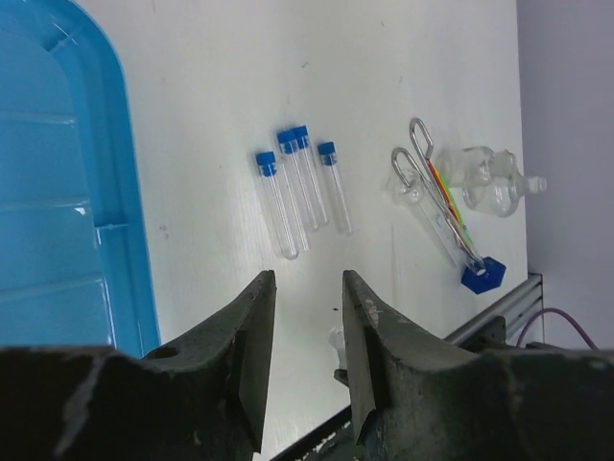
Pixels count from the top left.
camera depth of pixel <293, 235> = 299 mm
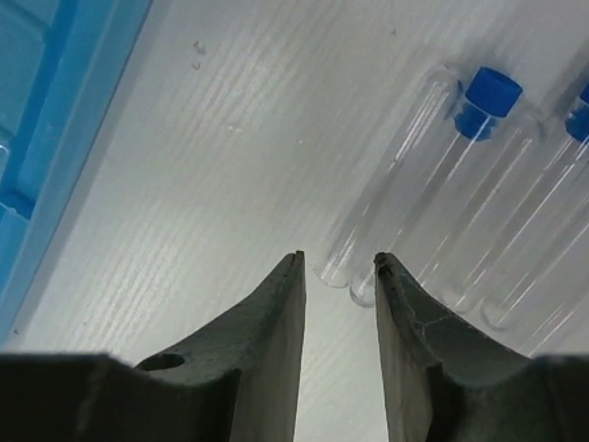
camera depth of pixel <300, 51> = 146 mm
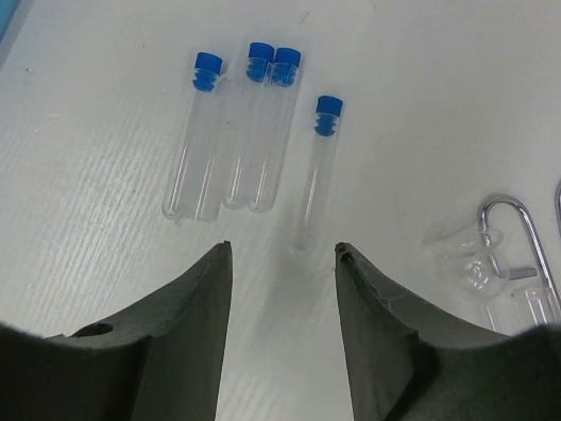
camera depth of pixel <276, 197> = 218 mm
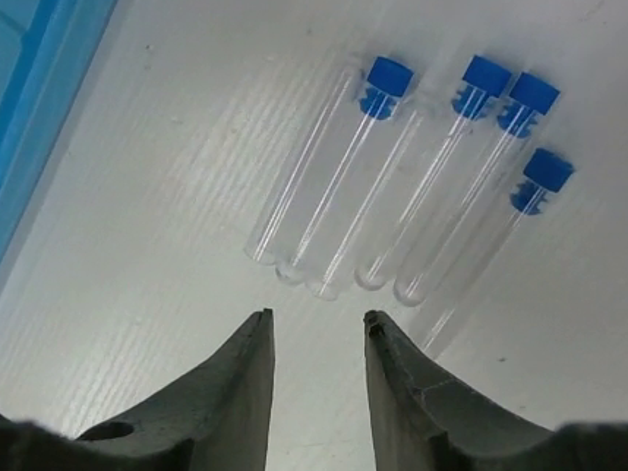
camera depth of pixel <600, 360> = 193 mm
